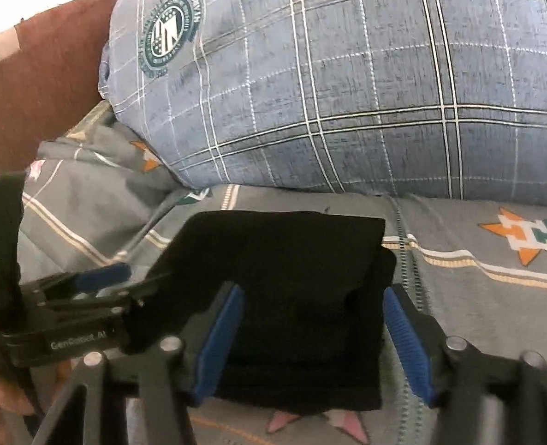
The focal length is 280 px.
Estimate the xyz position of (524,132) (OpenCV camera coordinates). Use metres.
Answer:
(0.263, -0.096, 0.202)

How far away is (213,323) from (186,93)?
1.286 ft

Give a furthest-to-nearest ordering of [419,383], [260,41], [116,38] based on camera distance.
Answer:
[116,38]
[260,41]
[419,383]

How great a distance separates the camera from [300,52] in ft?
0.954

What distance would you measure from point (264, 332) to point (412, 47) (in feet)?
0.973

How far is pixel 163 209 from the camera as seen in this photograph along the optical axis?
1.453 feet

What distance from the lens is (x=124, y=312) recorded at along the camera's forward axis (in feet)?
0.474

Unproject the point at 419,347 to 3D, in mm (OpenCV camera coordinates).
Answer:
(43, 39, 72)

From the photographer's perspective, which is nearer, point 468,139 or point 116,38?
point 468,139

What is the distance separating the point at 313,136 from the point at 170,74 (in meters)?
0.262

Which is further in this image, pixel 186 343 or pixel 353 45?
pixel 353 45

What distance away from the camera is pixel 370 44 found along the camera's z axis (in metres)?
0.250

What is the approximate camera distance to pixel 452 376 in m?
0.058

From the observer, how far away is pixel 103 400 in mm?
54

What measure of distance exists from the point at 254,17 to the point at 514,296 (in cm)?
41.4

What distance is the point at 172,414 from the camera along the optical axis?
52mm

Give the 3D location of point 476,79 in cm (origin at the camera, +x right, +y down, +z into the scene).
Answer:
(20.5, -14.9, 20.9)

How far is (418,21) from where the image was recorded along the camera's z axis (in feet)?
0.702

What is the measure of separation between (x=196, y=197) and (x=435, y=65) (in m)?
0.374

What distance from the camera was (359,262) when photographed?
0.165m

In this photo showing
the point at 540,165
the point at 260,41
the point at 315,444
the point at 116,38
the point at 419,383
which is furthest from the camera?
the point at 116,38

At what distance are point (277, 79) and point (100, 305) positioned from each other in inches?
11.95

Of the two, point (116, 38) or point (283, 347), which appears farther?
point (116, 38)
